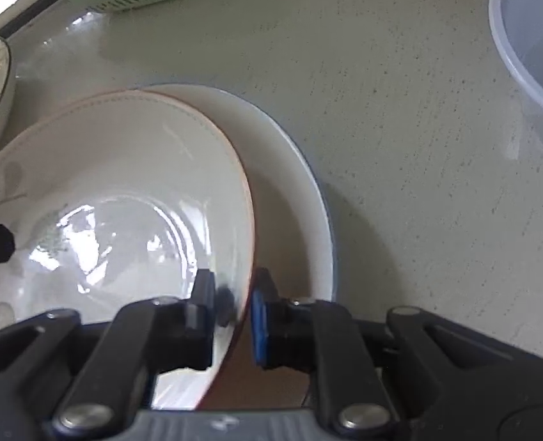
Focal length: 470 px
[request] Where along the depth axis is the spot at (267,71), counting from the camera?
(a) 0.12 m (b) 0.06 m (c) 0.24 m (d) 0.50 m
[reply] (c) 0.24 m
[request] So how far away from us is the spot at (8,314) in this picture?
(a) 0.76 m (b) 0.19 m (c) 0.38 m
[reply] (b) 0.19 m
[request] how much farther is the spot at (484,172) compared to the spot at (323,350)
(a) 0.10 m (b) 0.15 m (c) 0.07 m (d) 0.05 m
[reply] (a) 0.10 m
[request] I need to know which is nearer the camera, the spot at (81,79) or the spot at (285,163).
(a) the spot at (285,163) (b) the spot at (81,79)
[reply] (a) the spot at (285,163)
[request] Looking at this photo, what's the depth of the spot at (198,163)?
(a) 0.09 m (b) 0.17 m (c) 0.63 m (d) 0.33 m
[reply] (b) 0.17 m
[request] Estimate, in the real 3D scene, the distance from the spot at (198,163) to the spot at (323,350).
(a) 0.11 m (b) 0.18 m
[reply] (a) 0.11 m
